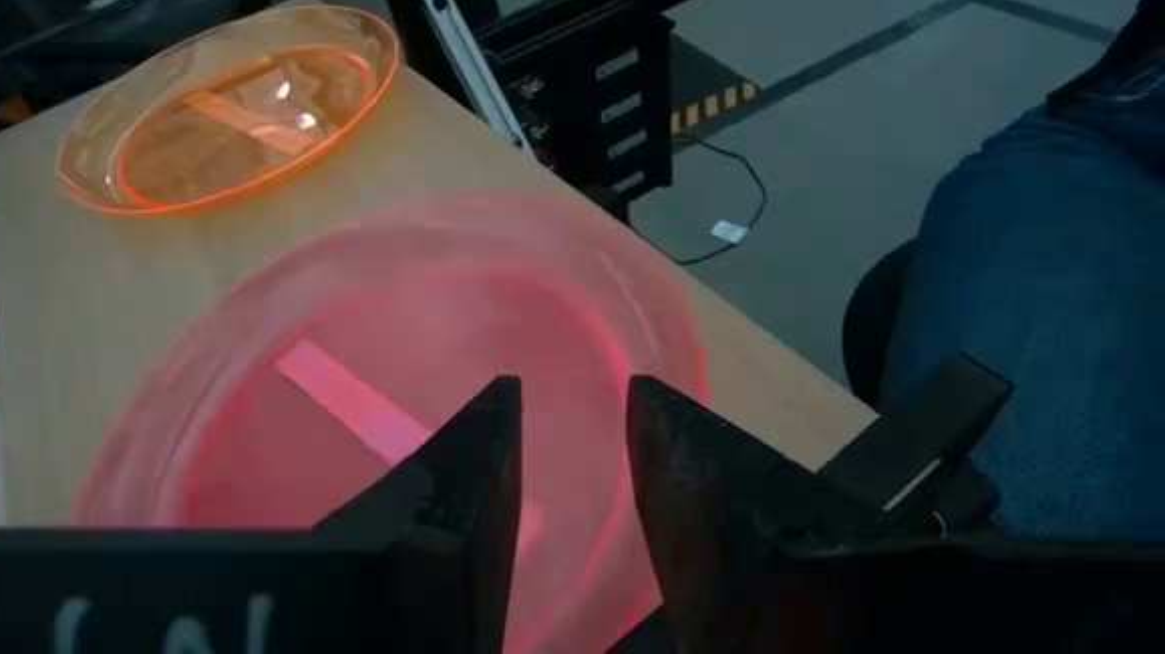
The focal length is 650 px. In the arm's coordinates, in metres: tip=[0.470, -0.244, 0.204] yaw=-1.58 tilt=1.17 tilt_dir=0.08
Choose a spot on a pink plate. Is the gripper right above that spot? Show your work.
Pink plate: at (405, 397)
Spot straight below the gripper: (620, 557)
Offset right in the picture ≈ -0.055 m
Offset up in the picture ≈ 0.048 m
Picture right, in the arm's axes = (cos(yaw), sin(yaw)) = (cos(-1.58), sin(-1.58)) = (-0.009, -1.000)
Picture up, in the arm's axes = (-sin(yaw), cos(yaw)) = (1.000, -0.009)
Move = offset right × picture right + offset up × picture up = -0.055 × (-0.009, -1.000) + 0.048 × (1.000, -0.009) = (0.048, 0.055) m
New position = tip + move = (0.470, -0.244) + (0.048, 0.055) = (0.518, -0.189) m
Length of the move = √(0.048² + 0.055²) = 0.073 m
Lined up (within 0.02 m)? 0.073 ≥ 0.02, so no
